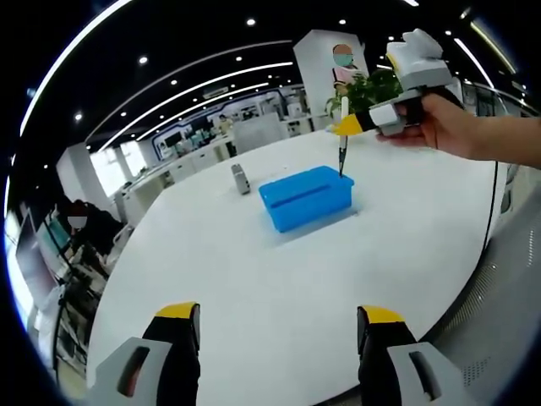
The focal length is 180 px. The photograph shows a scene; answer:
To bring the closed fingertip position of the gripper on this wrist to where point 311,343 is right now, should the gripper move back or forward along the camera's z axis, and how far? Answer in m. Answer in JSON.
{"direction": "forward", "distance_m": 0.042}

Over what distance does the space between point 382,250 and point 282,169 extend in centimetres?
46.2

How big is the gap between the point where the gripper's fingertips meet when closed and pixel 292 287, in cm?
11.8

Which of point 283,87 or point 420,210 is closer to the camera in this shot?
point 420,210

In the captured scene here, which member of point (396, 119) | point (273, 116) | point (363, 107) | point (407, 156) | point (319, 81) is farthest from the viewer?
point (319, 81)

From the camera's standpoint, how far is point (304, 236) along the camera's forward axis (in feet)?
1.001

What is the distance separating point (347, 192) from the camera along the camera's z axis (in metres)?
0.320

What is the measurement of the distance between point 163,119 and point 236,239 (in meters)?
5.911

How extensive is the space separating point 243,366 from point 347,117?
32.0 centimetres

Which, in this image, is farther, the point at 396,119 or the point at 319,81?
the point at 319,81

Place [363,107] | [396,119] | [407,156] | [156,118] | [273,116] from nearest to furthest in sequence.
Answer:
1. [396,119]
2. [407,156]
3. [363,107]
4. [273,116]
5. [156,118]

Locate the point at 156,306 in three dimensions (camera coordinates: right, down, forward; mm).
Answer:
(-227, 161, 241)

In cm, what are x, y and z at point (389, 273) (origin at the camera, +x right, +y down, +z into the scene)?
(14.4, 7.2, 19.7)

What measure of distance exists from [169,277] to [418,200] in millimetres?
539

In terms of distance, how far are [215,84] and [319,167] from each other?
5266 mm

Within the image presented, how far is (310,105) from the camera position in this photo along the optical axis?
297.1 centimetres

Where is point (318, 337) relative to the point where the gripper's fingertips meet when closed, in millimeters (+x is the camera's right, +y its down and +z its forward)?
(38, 72, 46)

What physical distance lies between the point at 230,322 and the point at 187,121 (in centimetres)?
575.9

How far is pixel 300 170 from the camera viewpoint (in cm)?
56.2

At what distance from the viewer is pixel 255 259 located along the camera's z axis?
0.291 m

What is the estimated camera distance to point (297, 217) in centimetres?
31.7

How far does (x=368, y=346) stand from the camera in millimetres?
66

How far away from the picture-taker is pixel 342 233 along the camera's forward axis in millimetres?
286

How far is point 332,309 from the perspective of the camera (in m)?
0.185

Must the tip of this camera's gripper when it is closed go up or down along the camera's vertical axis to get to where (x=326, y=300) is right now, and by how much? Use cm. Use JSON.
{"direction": "down", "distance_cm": 4.1}

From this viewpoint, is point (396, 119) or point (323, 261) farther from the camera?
point (323, 261)

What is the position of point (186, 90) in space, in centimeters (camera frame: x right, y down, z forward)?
(-228.7, -311.9, 305.1)
